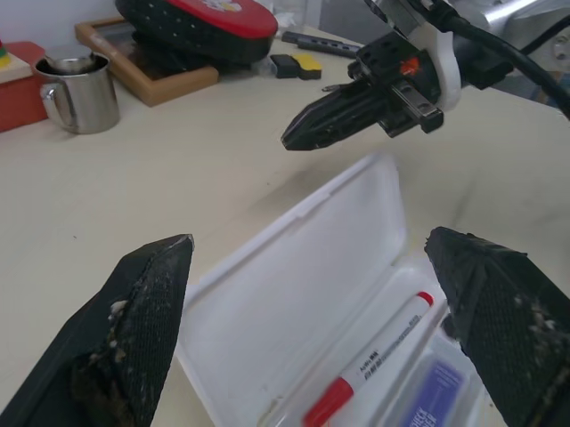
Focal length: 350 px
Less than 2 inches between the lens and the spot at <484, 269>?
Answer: No.
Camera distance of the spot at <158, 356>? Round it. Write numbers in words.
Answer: Three inches.
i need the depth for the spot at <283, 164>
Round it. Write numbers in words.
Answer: Fifteen inches.
